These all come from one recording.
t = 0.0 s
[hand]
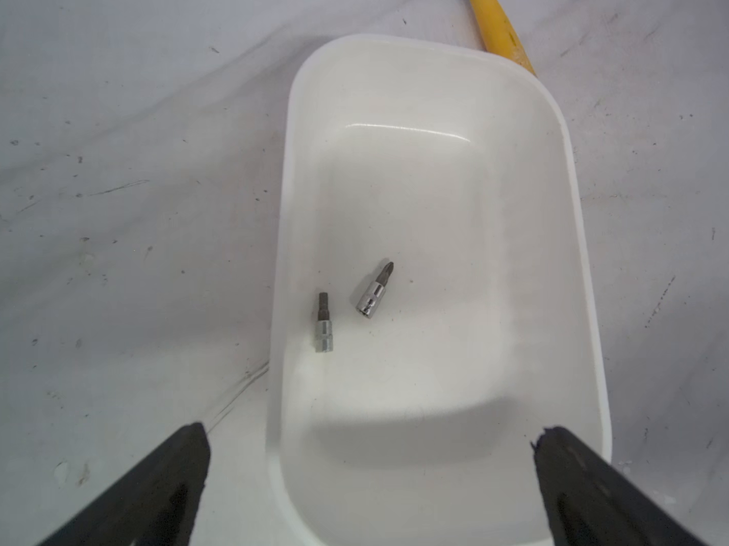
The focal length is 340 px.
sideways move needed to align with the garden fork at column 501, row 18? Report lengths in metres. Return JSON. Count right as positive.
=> {"right_m": 0.100}
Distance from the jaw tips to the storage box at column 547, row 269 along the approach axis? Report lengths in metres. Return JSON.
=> {"result_m": 0.123}
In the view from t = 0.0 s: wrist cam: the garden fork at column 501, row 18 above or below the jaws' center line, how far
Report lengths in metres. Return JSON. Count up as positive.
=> {"up_m": 0.120}
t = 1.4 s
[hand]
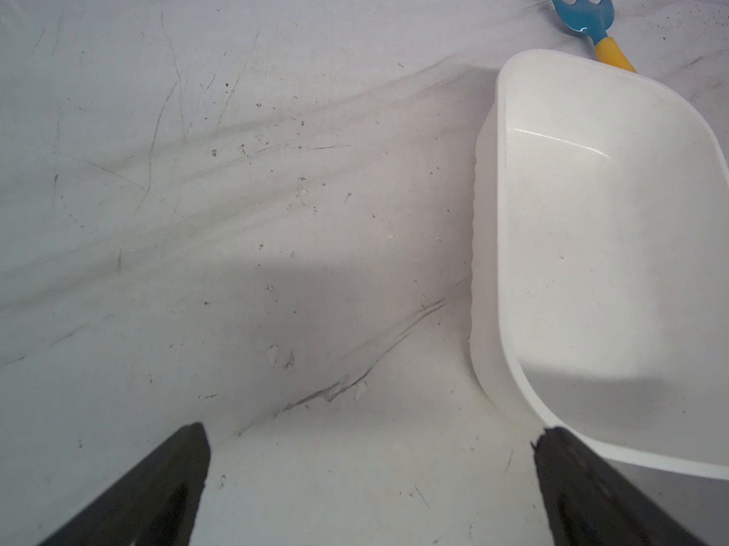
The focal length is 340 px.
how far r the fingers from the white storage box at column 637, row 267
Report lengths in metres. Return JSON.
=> {"result_m": 0.266}
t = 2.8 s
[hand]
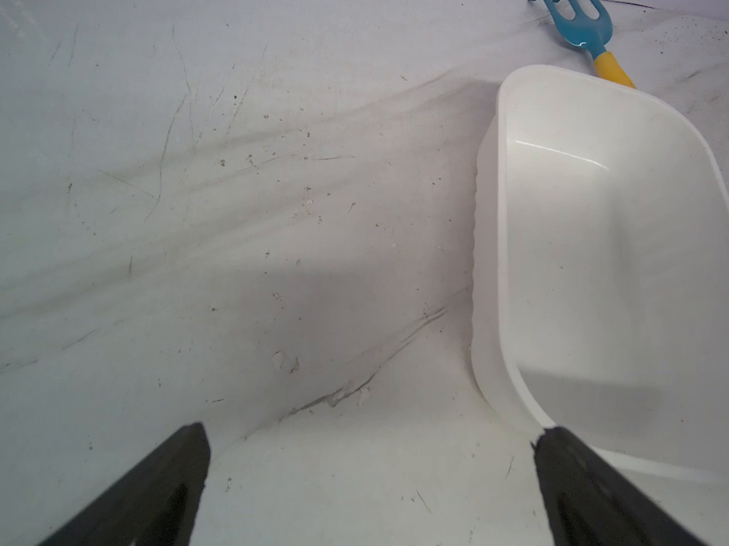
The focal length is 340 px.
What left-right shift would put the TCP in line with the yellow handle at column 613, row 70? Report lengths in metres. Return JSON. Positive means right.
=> {"right_m": 0.239}
